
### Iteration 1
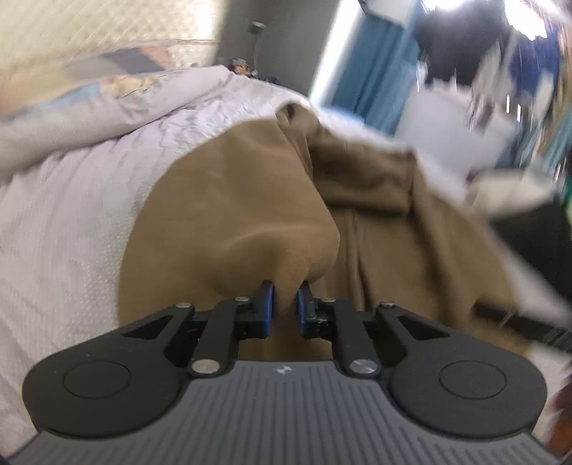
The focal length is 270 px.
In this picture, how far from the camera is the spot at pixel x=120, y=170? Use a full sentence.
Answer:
Along the camera's viewing axis, the spot at pixel x=120, y=170 is 35.9 cm out.
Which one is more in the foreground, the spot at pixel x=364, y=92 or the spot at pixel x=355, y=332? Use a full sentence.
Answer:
Comparing how far the spot at pixel x=364, y=92 and the spot at pixel x=355, y=332 are from the camera, the nearer is the spot at pixel x=355, y=332.
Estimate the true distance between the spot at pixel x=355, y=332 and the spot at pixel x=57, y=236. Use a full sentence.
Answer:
The distance from the spot at pixel x=355, y=332 to the spot at pixel x=57, y=236 is 32.9 cm.
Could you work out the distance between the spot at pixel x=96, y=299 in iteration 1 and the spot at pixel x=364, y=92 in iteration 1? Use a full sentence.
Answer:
The vector from the spot at pixel x=96, y=299 in iteration 1 to the spot at pixel x=364, y=92 in iteration 1 has a length of 243.7 cm.
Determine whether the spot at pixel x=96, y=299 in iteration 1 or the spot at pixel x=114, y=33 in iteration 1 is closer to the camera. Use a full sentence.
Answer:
Between the spot at pixel x=96, y=299 in iteration 1 and the spot at pixel x=114, y=33 in iteration 1, the one closer to the camera is the spot at pixel x=96, y=299 in iteration 1.

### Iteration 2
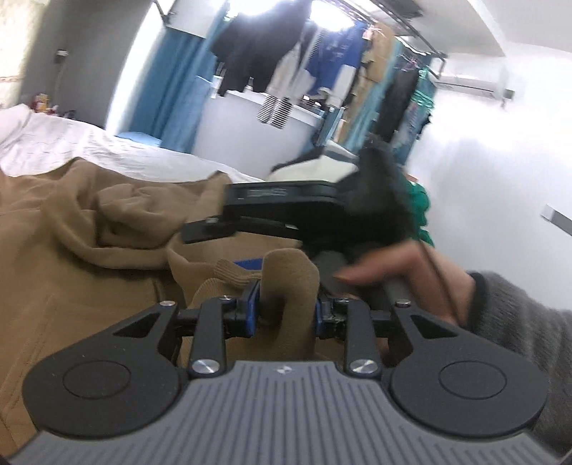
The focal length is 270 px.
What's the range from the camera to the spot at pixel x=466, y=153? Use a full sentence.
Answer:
In this image, the depth of the spot at pixel x=466, y=153 is roughly 188.7 cm.

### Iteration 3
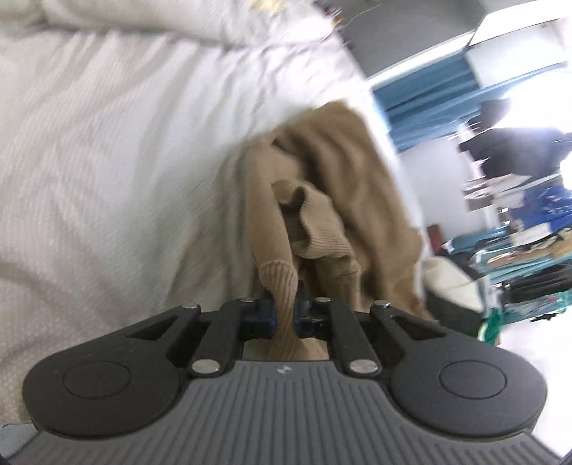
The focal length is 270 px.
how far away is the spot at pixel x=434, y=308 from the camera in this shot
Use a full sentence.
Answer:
Seen from the camera, the spot at pixel x=434, y=308 lies at a depth of 72.5 cm.
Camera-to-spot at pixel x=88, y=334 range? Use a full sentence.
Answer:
In this image, the depth of the spot at pixel x=88, y=334 is roughly 17.5 cm.
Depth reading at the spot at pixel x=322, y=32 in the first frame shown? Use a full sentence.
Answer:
The distance between the lens and the spot at pixel x=322, y=32 in the first frame shown is 127.4 cm.
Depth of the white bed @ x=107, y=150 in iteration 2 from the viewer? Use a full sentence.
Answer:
The depth of the white bed @ x=107, y=150 in iteration 2 is 64.6 cm.
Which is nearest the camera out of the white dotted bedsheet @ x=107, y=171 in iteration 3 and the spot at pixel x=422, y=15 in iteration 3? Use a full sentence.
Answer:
Checking the white dotted bedsheet @ x=107, y=171 in iteration 3 against the spot at pixel x=422, y=15 in iteration 3, the one with less depth is the white dotted bedsheet @ x=107, y=171 in iteration 3.
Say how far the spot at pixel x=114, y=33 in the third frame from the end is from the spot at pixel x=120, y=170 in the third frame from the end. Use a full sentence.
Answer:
The direct distance between the spot at pixel x=114, y=33 in the third frame from the end and the spot at pixel x=120, y=170 in the third frame from the end works out to 67.9 cm.
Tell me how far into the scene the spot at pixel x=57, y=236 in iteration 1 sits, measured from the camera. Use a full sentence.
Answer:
The range from the camera to the spot at pixel x=57, y=236 in iteration 1 is 23.0 cm.
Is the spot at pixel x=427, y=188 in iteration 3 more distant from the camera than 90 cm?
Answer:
Yes
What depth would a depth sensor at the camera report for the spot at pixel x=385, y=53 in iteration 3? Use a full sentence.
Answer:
The depth of the spot at pixel x=385, y=53 in iteration 3 is 128.5 cm.
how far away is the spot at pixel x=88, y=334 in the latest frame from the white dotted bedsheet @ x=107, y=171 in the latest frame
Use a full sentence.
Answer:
A straight line from the white dotted bedsheet @ x=107, y=171 in the latest frame to the spot at pixel x=88, y=334 in the latest frame would be 16.0 cm long.
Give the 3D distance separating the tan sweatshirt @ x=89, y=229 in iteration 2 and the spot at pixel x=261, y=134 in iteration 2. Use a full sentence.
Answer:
A straight line from the tan sweatshirt @ x=89, y=229 in iteration 2 to the spot at pixel x=261, y=134 in iteration 2 would be 234.0 cm long.
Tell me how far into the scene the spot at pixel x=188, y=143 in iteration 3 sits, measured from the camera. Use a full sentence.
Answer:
The image puts the spot at pixel x=188, y=143 in iteration 3 at a depth of 31.4 cm.
